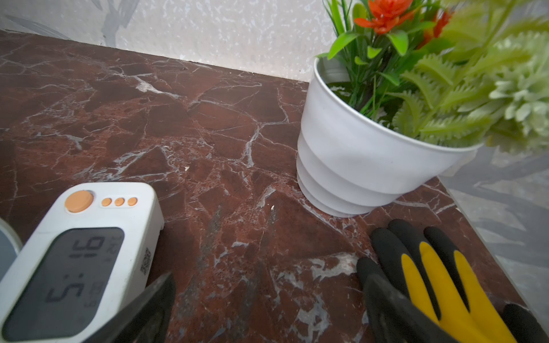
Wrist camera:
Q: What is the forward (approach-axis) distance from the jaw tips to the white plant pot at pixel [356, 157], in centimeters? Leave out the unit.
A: 6.0
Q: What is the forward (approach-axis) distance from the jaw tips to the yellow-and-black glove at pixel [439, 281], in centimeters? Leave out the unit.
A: 4.1
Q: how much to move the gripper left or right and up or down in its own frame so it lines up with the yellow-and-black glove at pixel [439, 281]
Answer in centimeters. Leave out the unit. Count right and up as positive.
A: [13.7, -5.5]
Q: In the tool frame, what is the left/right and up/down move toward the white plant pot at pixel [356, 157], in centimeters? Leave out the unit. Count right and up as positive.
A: [5.9, 3.7]
